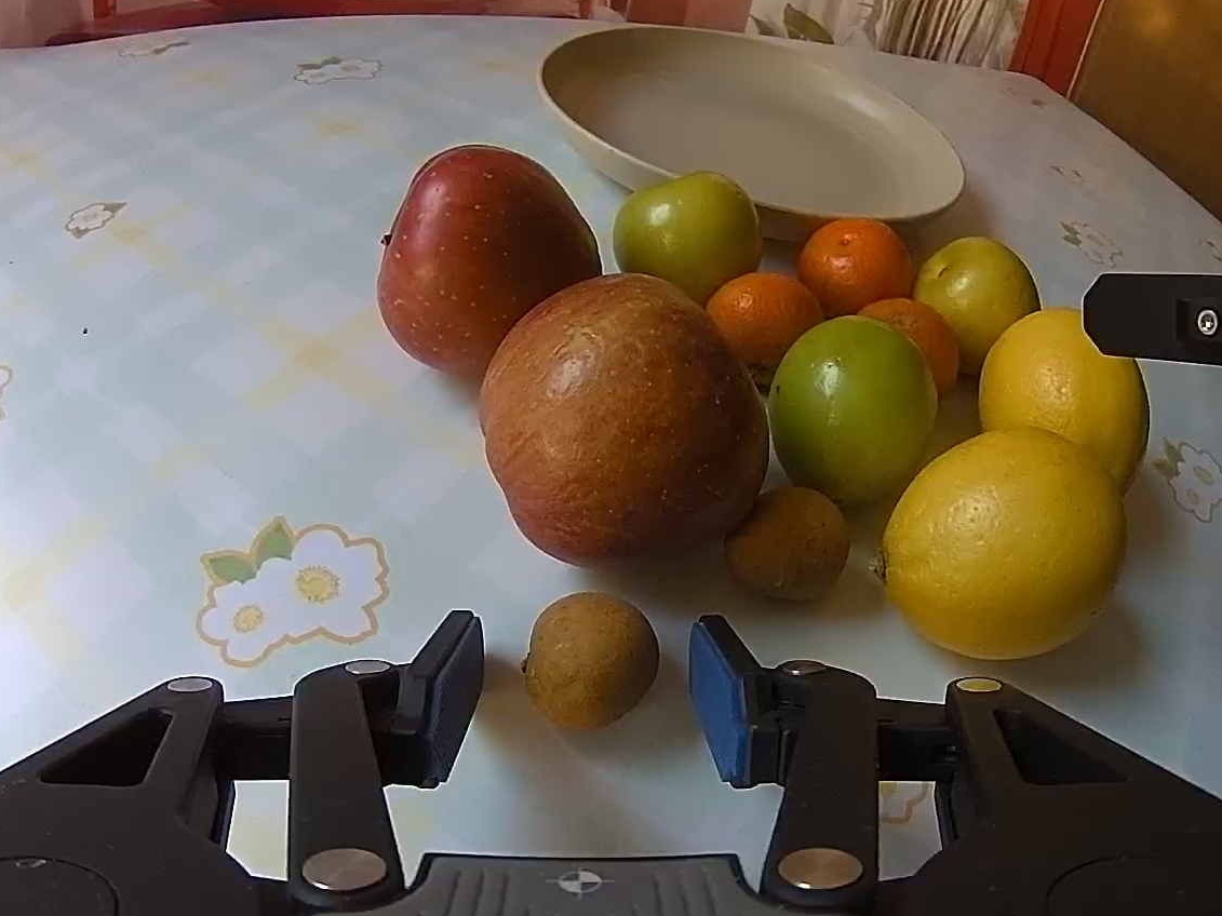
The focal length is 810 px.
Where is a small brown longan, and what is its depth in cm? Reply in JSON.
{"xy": [590, 661], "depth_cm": 13.7}
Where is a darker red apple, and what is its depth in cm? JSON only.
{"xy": [485, 272], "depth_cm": 17.9}
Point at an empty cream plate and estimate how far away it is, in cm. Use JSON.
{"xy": [750, 137], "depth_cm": 35.2}
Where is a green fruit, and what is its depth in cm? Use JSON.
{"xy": [853, 407], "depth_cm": 17.2}
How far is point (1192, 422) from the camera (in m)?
0.263
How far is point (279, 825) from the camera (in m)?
0.127
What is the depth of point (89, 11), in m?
0.497
